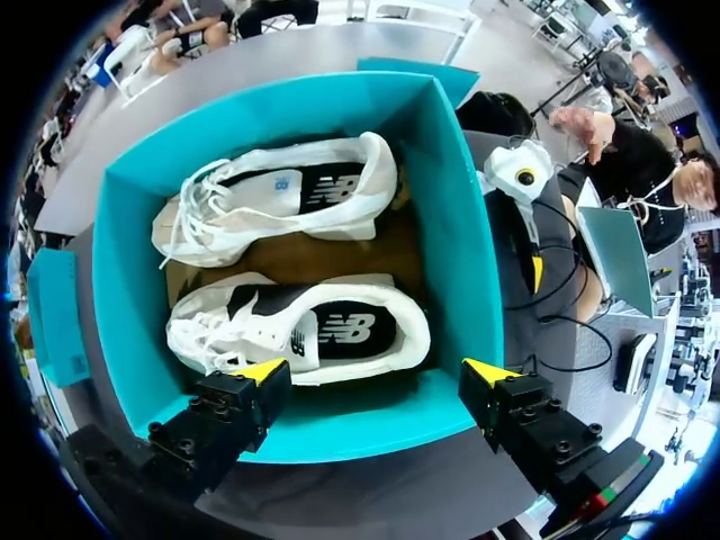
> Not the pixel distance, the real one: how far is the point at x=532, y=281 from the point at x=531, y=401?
~25.5 cm
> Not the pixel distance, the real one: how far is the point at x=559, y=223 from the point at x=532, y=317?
~18.5 cm
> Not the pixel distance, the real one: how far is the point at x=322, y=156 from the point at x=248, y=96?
~9.7 cm
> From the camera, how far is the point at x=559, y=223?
~32.8 cm
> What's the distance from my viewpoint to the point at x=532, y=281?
~26.5 cm
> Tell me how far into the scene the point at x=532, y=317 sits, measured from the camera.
~31.2 cm
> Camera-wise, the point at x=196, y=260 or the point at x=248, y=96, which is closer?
The point at x=248, y=96
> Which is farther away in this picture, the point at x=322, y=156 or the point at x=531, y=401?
The point at x=322, y=156
